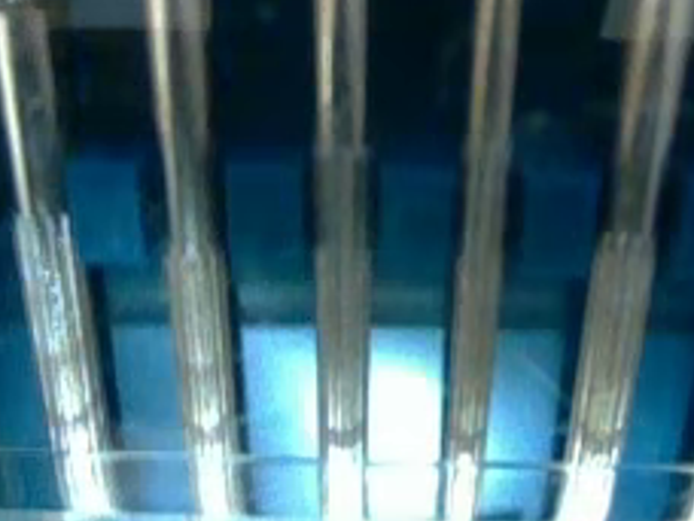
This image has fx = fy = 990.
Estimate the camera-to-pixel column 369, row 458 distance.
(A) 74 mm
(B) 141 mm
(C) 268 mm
A
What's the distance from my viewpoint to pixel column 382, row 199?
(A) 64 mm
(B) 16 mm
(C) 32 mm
A
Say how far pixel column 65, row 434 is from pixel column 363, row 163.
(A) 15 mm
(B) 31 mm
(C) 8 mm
B
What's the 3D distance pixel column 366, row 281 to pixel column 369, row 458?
15 mm
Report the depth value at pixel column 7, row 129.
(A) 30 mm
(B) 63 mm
B
